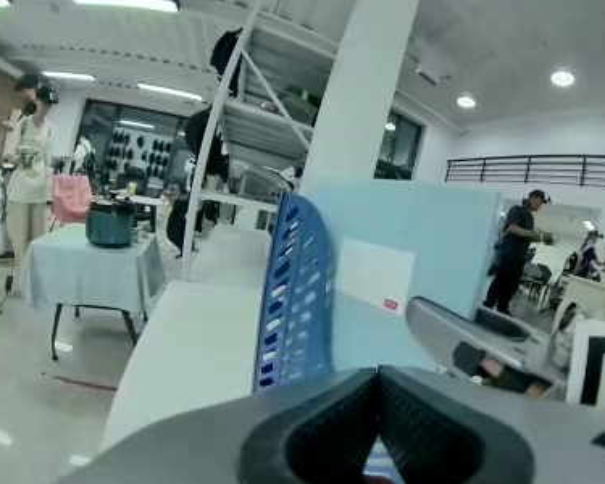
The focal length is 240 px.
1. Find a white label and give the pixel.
(371,276)
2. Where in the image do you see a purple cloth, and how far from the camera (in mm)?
Purple cloth not visible
